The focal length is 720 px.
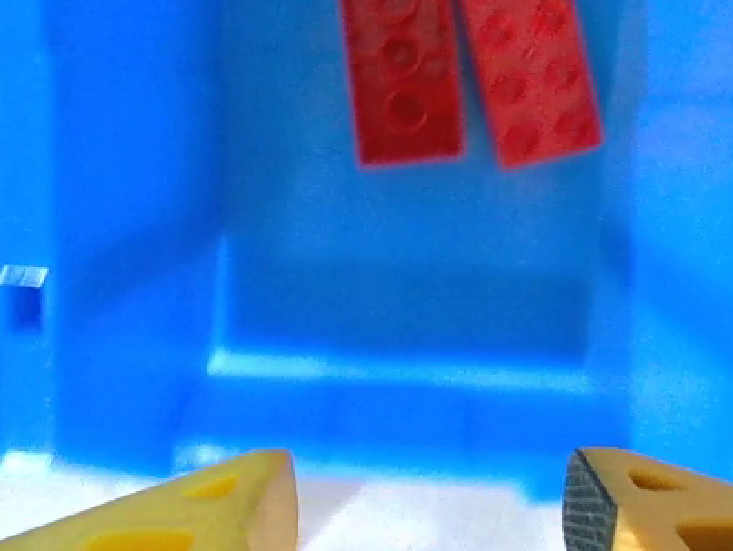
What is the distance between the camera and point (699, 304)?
15.8 cm

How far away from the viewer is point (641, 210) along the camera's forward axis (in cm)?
20.0

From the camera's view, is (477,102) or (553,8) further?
(477,102)

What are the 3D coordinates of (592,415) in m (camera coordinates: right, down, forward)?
(0.070, 0.043, 0.219)

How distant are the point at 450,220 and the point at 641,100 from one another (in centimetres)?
7.1

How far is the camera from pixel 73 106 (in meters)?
0.139

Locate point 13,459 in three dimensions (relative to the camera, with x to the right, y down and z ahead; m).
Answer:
(-0.067, 0.035, 0.145)

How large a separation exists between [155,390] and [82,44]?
0.094 m

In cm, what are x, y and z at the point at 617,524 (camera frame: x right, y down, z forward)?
(2.5, 2.5, 7.2)

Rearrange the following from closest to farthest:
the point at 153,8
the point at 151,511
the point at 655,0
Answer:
1. the point at 151,511
2. the point at 153,8
3. the point at 655,0

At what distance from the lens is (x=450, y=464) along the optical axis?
20.0cm

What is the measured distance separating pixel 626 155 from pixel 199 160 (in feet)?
0.427

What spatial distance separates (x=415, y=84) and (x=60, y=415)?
0.127 metres

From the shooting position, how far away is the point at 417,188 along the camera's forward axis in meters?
0.234

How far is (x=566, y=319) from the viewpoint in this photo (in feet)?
0.795

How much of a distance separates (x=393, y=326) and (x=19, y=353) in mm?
130

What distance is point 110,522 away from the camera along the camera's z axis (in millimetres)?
75

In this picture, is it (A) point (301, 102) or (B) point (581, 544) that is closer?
(B) point (581, 544)

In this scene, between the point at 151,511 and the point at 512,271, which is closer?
the point at 151,511

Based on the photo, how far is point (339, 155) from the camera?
0.233m

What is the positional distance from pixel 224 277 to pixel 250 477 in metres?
0.165

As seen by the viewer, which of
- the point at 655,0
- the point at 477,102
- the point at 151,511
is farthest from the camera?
the point at 477,102

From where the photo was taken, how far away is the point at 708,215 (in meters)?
0.155
